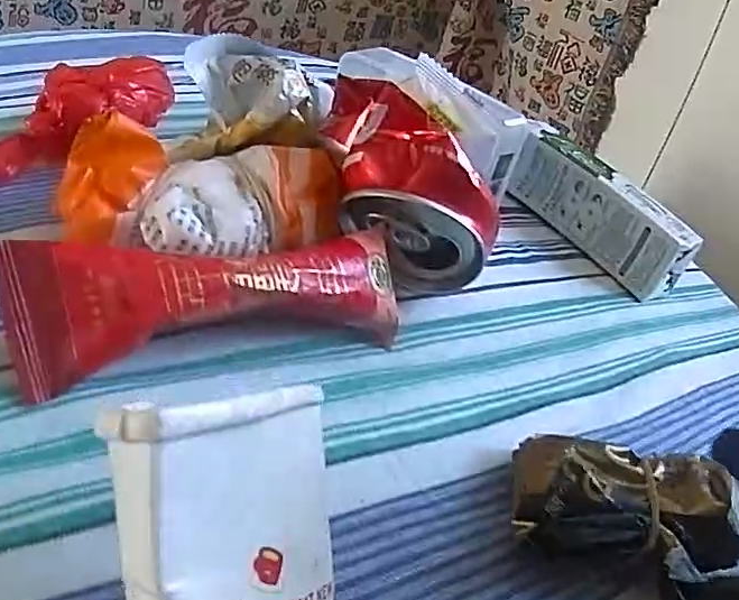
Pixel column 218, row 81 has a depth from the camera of 26.4 centimetres.
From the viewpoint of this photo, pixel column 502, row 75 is 116.9 centimetres away.
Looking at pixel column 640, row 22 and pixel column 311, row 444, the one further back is pixel column 640, row 22.
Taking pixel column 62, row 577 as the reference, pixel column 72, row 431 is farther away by 3.3 centimetres.
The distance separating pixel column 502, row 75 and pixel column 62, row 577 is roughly 118.2 centimetres.
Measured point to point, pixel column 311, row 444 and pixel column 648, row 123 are 98.4 centimetres apart.
